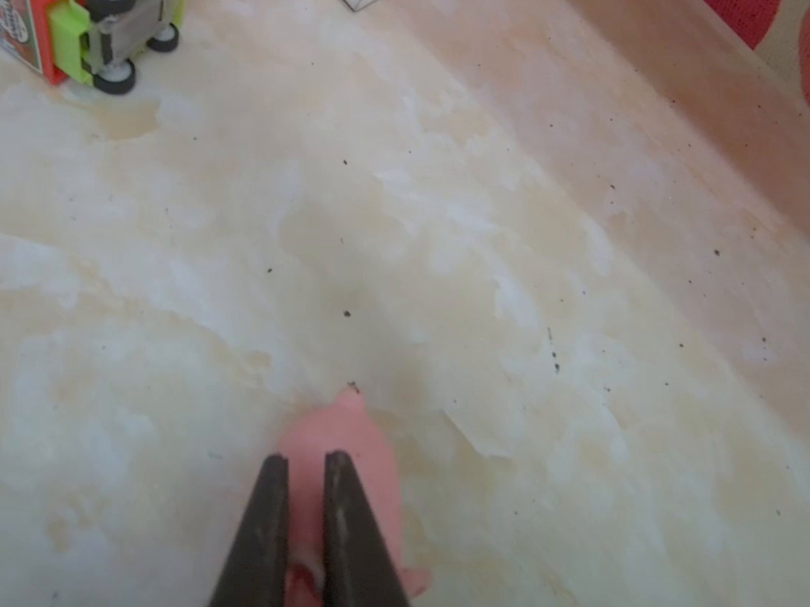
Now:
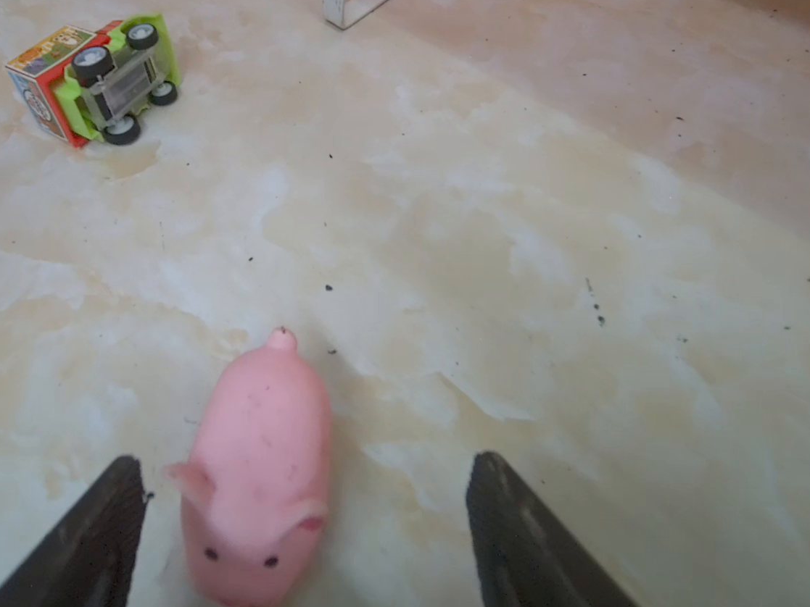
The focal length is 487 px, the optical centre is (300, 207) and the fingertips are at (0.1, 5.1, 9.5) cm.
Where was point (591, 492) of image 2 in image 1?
[548, 521]
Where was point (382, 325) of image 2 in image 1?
[394, 359]
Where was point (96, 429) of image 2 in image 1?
[107, 464]
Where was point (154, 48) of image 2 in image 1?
out of view
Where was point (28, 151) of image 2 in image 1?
out of view
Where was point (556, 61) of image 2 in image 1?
[531, 105]
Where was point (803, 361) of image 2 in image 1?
[673, 412]
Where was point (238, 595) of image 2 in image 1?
out of view
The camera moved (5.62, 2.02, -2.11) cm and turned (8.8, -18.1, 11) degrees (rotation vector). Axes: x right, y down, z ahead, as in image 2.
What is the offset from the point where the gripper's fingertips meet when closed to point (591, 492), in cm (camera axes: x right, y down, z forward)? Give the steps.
Same point in image 1: (548, 521)
Lens distortion: small
Corrected for the turn = (548, 521) rotated by (-8.8, 18.1, -11) degrees = (952, 668)
Parallax in x = 952 - 591 = 361 px
Pixels from centre = 952 - 300 = 652 px
Depth = (focal length · move right - pixels from centre · move ahead) / parallax = (487 · 5.62 - 652 · (-2.11)) / 361 = (2736.94 - (-1375.72)) / 361 = 4112.66 / 361 = 11.4 cm
Right of the camera ≈ 6.8 cm
Down from the camera ≈ 6.2 cm
From the fingertips = (right, down, depth) - fingertips = (6.8, 6.2, 11.4) - (0.1, 5.1, 9.5) = (6.7, 1.1, 1.9) cm
Between the fingers? no
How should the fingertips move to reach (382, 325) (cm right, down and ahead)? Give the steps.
Same point in image 1: (394, 359)
Lens distortion: small
Corrected for the turn = (394, 359) rotated by (-8.8, 18.1, -11) degrees = (626, 432)
Parallax in x = 626 - 382 = 244 px
Pixels from centre = 626 - 300 = 326 px
Depth = (focal length · move right - pixels from centre · move ahead) / parallax = (487 · 5.62 - 326 · (-2.11)) / 244 = (2736.94 - (-687.86)) / 244 = 3424.8 / 244 = 14.0 cm
Right of the camera ≈ 2.4 cm
Down from the camera ≈ 3.2 cm
From the fingertips = (right, down, depth) - fingertips = (2.4, 3.2, 14.0) - (0.1, 5.1, 9.5) = (2.3, -1.9, 4.5) cm
Between the fingers? no
